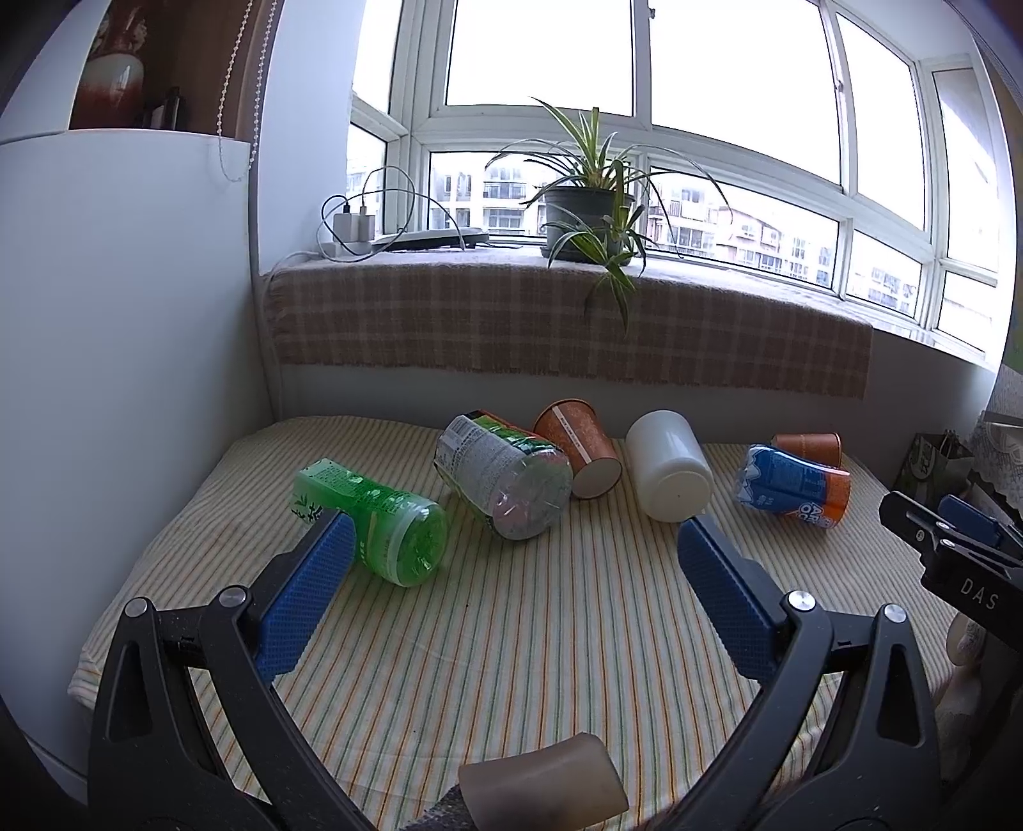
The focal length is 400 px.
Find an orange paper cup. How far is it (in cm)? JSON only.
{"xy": [579, 447], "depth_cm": 34.1}
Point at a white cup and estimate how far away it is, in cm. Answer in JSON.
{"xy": [669, 463], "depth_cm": 30.2}
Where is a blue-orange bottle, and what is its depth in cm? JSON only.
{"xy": [793, 489], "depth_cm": 29.7}
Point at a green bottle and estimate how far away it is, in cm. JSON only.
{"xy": [378, 518], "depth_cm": 23.3}
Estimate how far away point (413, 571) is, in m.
0.242
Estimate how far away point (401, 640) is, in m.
0.210
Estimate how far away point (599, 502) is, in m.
0.352
